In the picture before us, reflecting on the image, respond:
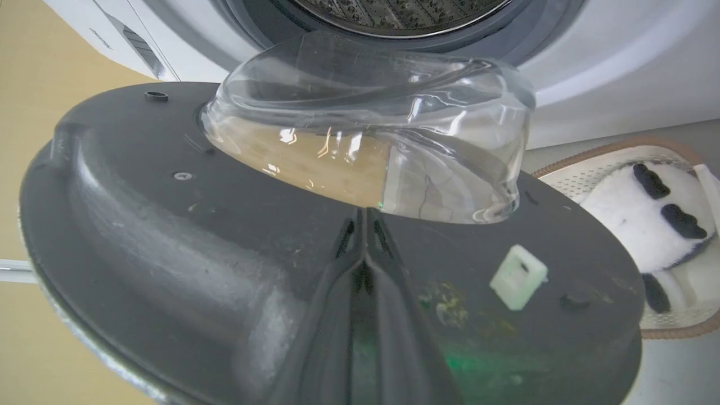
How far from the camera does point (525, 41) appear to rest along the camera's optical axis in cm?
27.1

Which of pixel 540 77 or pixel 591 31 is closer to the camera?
pixel 591 31

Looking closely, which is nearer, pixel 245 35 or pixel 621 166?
pixel 245 35

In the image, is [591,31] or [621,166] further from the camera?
[621,166]

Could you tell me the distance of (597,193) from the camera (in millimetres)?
390

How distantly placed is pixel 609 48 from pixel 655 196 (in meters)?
0.20

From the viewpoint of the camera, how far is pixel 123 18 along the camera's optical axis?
300 millimetres

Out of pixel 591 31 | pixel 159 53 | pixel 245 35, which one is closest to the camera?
pixel 591 31

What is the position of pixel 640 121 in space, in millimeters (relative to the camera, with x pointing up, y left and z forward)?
(105, -382, 356)

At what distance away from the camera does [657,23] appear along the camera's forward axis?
0.21m

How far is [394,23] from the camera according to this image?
44.5 centimetres

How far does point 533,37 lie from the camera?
26.4 cm

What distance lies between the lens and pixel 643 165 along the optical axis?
1.116 ft

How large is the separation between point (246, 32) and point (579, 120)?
0.46 m

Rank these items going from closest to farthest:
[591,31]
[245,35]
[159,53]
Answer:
[591,31] < [245,35] < [159,53]

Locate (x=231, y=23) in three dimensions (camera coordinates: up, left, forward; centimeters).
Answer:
(19.2, 14.0, 29.7)

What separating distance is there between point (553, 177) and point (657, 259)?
0.554 ft

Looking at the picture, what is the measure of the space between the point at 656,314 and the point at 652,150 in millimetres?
221

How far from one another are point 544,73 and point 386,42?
9.22 inches

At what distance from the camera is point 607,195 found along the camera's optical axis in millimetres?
374

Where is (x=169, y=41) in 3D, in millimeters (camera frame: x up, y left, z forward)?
(192, 232, 327)

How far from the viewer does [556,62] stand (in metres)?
0.29

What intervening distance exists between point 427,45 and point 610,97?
0.24 metres
